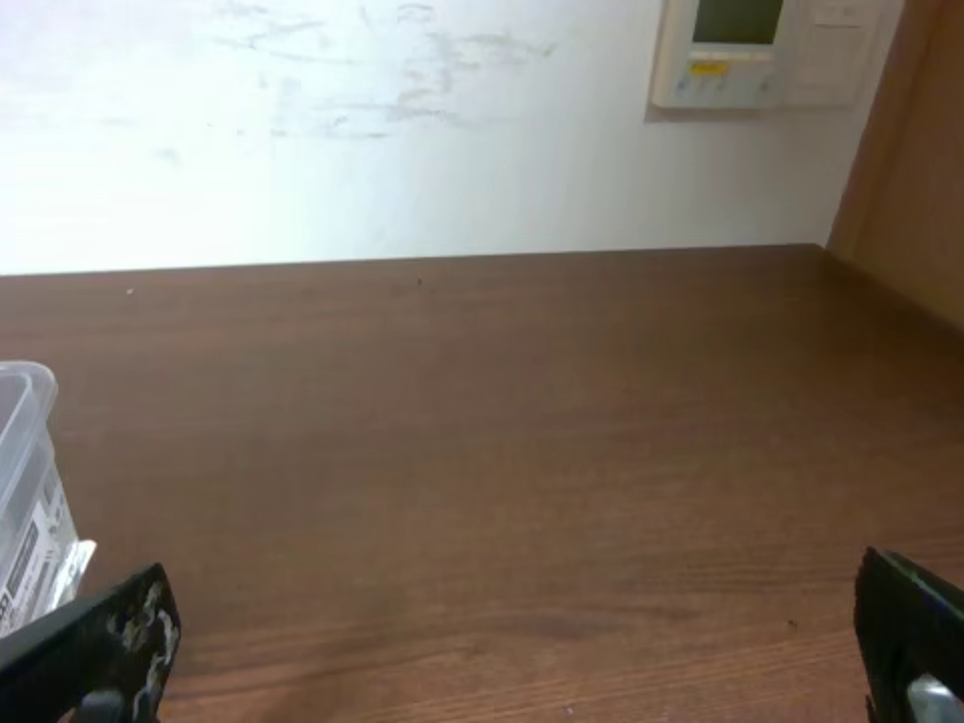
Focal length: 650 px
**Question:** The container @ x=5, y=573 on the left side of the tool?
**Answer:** Yes

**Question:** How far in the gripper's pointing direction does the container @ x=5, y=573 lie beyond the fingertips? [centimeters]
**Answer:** 9.2cm

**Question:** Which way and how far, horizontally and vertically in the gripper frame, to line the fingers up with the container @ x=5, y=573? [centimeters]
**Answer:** 16.1cm to the left and 8.2cm down

